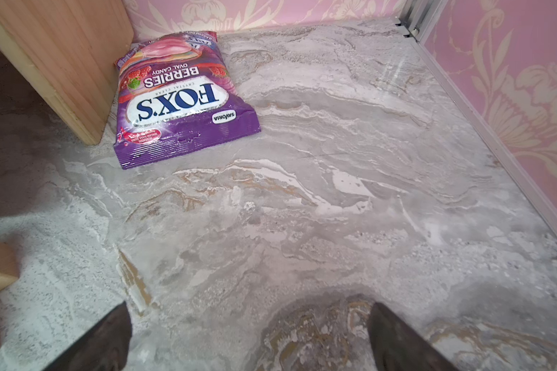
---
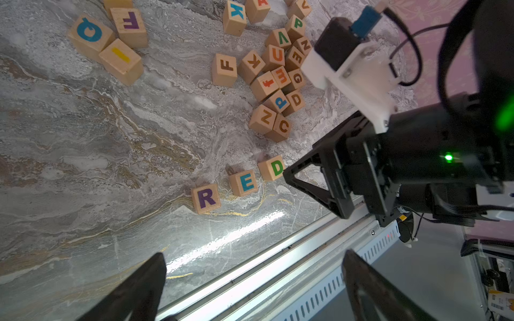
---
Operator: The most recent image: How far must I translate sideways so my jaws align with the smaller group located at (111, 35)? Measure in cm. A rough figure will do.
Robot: The side-to-side move that centers the gripper on the smaller group located at (111, 35) is 16 cm to the left.
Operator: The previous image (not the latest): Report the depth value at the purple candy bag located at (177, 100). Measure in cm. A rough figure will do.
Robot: The distance from the camera to the purple candy bag located at (177, 100) is 23 cm.
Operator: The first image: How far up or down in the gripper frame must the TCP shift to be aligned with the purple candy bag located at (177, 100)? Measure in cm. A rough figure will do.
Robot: According to the wrist camera, the purple candy bag located at (177, 100) sits relative to the claw's center line at 5 cm up.
